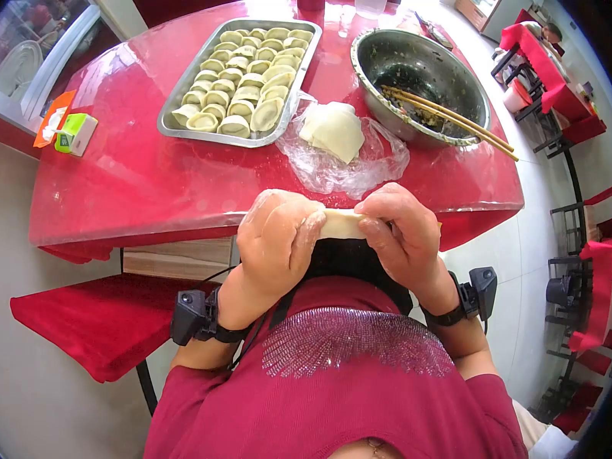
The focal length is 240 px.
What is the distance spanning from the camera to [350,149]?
0.997 feet

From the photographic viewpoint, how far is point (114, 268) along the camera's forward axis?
2.693 ft

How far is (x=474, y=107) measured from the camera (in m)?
0.272

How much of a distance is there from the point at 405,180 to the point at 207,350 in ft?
1.132

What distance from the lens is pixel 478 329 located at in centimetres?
22.7

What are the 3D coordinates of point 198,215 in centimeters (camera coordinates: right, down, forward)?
(-15.0, -2.1, 30.4)

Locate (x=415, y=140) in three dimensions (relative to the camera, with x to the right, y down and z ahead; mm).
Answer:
(175, -140, 326)

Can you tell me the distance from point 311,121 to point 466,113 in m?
0.271

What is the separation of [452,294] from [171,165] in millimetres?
417

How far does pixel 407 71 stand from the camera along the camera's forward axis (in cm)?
33.5

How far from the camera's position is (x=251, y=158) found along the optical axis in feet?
1.031

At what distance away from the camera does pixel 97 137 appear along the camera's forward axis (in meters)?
0.326

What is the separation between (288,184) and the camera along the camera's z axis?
309 mm

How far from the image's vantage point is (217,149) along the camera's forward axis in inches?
12.47

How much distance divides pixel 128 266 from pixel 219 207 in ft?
1.708

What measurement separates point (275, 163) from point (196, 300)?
206mm

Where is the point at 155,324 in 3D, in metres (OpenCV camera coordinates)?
(-0.198, 0.128, 0.248)
